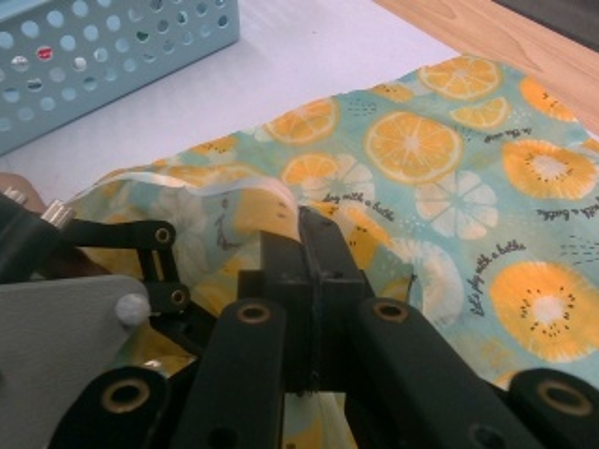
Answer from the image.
the point at 64,184 vs the point at 85,421 nearer ... the point at 85,421
the point at 296,85 vs the point at 274,240 nearer ... the point at 274,240
the point at 437,339 vs the point at 350,128 nearer ... the point at 437,339
